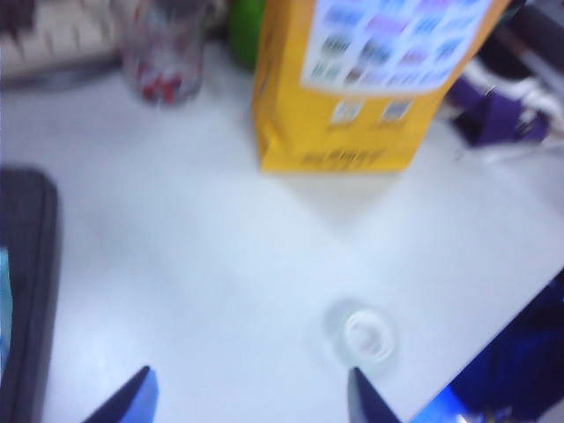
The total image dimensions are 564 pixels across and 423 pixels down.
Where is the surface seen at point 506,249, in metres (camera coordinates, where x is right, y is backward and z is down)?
(0.204, -0.378, 0.035)

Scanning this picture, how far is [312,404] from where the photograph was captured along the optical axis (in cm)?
26.6

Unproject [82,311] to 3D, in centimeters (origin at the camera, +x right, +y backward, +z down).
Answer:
(-13.8, -26.9, 6.6)

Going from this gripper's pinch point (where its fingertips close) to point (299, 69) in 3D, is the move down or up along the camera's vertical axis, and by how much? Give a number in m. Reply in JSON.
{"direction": "up", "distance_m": 0.136}

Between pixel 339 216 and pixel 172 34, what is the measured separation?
212 mm

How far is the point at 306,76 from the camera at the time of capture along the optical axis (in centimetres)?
27.8

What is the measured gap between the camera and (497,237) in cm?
38.4

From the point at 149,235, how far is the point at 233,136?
0.436ft

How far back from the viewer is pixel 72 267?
0.284 meters

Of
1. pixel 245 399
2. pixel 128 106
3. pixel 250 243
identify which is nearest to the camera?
pixel 245 399

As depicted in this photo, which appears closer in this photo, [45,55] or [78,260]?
[78,260]

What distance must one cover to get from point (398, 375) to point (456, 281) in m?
0.104

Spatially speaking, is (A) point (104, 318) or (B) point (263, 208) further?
(B) point (263, 208)

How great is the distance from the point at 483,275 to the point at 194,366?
25.5 centimetres

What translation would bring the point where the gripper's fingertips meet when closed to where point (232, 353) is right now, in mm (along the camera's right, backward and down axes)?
(-30, -179, 58)

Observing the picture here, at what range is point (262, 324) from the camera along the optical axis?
28.9 centimetres

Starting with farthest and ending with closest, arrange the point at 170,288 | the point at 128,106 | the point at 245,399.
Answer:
the point at 128,106, the point at 170,288, the point at 245,399

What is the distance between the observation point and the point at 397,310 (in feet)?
1.043

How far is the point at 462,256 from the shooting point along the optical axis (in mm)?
363

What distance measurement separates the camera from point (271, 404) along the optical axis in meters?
0.260

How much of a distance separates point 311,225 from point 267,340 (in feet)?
0.354

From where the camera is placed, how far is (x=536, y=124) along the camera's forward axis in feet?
1.464

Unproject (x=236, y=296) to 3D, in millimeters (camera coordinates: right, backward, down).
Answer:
(-39, -297, 62)

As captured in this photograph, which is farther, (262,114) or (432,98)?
(262,114)

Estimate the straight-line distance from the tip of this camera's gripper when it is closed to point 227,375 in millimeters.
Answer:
186

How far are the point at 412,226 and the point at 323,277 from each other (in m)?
0.107

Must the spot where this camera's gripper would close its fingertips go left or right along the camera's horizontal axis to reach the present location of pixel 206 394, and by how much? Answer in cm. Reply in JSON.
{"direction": "left", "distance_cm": 4.4}
